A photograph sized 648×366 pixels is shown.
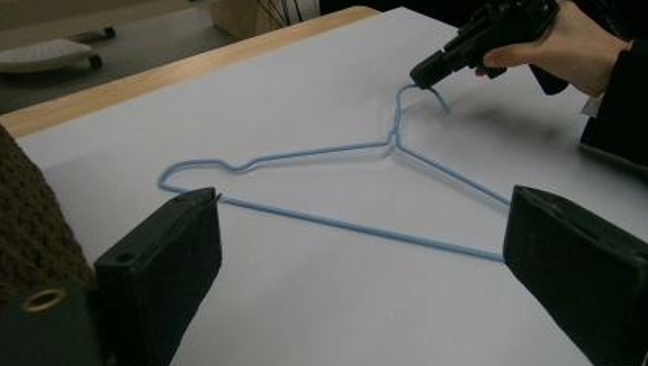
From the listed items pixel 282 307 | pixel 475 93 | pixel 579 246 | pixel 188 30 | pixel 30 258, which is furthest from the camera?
pixel 188 30

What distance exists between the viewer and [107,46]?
5.922 ft

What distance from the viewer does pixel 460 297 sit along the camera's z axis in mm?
239

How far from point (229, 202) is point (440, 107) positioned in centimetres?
27.2

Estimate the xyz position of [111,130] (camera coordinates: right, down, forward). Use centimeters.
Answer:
(-22.4, -5.5, 35.9)

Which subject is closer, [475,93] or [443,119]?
[443,119]

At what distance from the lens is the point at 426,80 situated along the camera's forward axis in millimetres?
370

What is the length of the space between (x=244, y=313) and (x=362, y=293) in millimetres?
82

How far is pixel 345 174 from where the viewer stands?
32.3 centimetres

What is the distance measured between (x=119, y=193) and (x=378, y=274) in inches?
9.14

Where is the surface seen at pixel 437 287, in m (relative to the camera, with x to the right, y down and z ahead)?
(0.082, 0.075, 0.244)

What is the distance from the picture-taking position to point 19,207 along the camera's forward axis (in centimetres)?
18.0

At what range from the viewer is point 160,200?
11.58 inches

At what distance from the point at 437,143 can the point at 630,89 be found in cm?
16.6

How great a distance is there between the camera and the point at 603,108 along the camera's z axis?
311 millimetres

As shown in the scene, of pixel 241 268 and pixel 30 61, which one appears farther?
pixel 30 61

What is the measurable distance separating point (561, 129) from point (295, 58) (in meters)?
0.35

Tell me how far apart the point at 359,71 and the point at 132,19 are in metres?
1.21

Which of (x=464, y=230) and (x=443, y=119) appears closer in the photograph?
(x=464, y=230)

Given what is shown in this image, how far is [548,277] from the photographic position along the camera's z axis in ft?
0.26

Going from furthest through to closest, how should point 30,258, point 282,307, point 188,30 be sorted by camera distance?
point 188,30 > point 282,307 > point 30,258

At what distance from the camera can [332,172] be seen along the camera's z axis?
12.74 inches

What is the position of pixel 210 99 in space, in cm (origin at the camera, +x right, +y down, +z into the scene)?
(-13.5, -10.0, 40.4)
